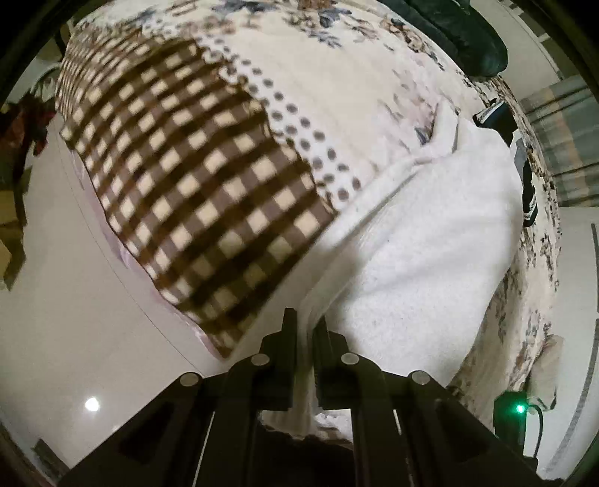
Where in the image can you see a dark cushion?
[464, 33]

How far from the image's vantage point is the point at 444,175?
8.04 inches

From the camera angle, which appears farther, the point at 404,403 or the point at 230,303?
the point at 230,303

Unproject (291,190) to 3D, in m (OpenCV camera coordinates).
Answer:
(-0.008, -0.048, 0.172)

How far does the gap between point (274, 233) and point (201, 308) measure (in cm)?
8.1

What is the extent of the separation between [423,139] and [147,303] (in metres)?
0.86

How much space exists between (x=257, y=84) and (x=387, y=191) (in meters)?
0.16

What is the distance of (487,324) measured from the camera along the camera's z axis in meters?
0.26

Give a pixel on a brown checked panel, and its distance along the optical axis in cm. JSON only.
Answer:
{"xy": [195, 180], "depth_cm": 15.1}

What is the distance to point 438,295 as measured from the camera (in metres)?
0.18

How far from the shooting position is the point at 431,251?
186 mm

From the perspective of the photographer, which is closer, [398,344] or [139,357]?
[398,344]

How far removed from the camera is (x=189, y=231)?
0.501ft

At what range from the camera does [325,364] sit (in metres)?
0.08

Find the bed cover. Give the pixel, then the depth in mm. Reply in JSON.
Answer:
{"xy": [337, 86], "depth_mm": 195}

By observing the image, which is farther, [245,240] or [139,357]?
[139,357]

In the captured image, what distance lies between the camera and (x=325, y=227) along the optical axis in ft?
0.58

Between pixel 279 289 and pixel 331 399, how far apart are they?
3.70 inches

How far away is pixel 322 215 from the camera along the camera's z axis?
6.89 inches

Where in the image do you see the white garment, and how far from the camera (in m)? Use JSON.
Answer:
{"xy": [423, 239], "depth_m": 0.182}

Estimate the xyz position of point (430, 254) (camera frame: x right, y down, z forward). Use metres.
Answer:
(0.116, 0.001, 0.185)
